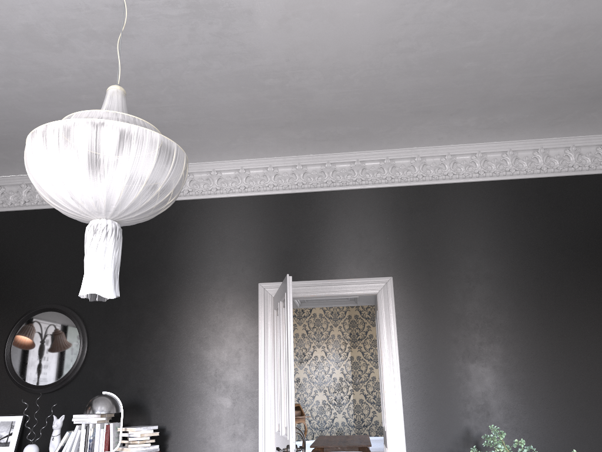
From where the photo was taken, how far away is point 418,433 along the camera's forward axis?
4.91 meters

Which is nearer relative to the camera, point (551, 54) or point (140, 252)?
point (551, 54)

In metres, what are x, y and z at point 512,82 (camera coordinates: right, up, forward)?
(1.81, 1.32, 4.46)

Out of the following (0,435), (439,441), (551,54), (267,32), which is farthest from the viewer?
(0,435)

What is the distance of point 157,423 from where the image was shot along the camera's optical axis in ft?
17.0

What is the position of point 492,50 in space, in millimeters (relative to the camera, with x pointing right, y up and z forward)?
(1483, 1436, 4038)

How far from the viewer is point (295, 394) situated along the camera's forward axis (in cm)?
1290

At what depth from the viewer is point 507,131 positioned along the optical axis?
5310 mm

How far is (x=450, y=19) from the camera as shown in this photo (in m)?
3.68

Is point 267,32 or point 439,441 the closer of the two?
point 267,32

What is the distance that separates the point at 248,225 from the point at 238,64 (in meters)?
1.99

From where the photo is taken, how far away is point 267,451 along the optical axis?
16.4 feet

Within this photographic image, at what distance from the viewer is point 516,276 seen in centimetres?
523

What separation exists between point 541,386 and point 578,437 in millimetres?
523

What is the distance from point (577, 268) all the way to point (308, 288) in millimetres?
2697

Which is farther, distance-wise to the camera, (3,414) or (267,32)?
(3,414)

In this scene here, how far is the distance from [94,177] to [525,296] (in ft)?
14.2

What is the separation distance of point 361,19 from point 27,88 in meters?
2.82

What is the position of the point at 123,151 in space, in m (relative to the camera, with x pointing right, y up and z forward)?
(-0.80, 0.38, 2.34)

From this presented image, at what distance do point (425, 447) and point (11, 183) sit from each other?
5.34 metres

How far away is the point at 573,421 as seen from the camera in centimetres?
480

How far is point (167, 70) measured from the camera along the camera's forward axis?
4169mm

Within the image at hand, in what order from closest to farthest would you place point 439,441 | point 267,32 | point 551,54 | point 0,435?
point 267,32 < point 551,54 < point 439,441 < point 0,435
